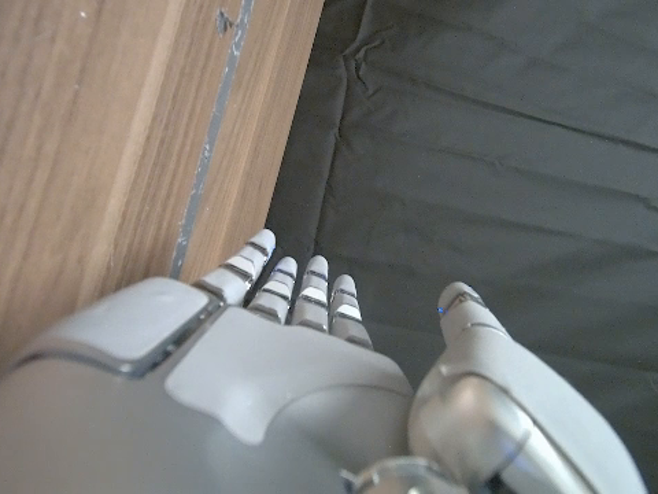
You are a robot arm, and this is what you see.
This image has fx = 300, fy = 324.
The estimated depth of the surface at (425, 22) from the camera is 21 inches.
Comparing the surface at (154, 143) with the surface at (549, 140), the nearer to the camera is the surface at (154, 143).
Judging by eye, the surface at (612, 222) is 21 inches from the camera.
Measured from the camera, the surface at (300, 91) is 20 inches away.
Comparing the surface at (613, 104) with the surface at (81, 95), the object at greater depth is the surface at (613, 104).
